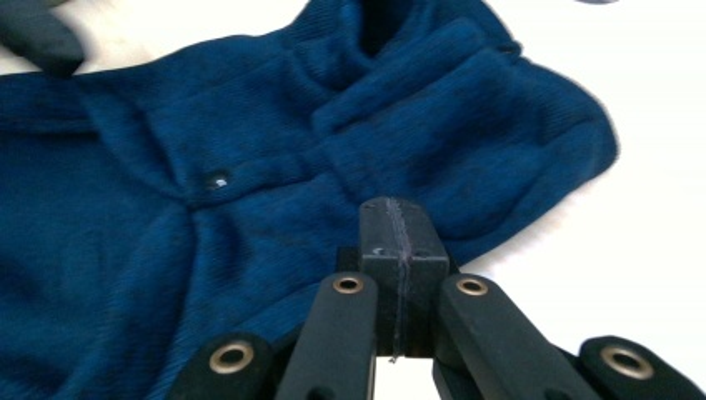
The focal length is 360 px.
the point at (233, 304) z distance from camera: 15.2 cm
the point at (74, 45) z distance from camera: 15.6 cm
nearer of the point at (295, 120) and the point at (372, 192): the point at (372, 192)
